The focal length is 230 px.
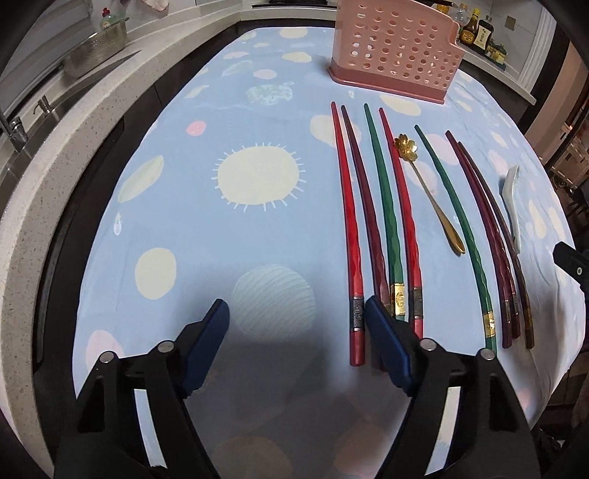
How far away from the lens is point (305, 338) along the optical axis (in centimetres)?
11.6

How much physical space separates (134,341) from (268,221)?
4.78 inches

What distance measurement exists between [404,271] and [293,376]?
9.4 cm

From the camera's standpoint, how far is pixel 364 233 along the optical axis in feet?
0.477

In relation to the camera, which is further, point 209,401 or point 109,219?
point 109,219

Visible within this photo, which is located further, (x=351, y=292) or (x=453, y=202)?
(x=453, y=202)

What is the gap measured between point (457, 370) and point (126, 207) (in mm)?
228

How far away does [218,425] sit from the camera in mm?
90

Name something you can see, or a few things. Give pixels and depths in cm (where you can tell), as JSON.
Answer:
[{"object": "blue dotted tablecloth", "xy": [191, 206], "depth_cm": 15.0}, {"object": "red chopstick", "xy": [350, 236], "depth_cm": 14.2}, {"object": "speckled counter", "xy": [48, 173]}]

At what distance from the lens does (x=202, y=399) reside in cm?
9.7

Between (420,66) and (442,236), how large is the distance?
0.239 m

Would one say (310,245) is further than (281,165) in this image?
No

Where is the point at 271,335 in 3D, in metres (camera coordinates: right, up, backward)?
(-0.013, -0.053, -0.116)

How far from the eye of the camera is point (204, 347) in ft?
0.261

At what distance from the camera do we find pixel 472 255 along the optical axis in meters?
0.138

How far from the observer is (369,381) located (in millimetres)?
104

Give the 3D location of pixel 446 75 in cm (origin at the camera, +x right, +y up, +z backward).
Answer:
(21.9, 23.6, -20.5)

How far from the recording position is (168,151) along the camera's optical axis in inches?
6.82
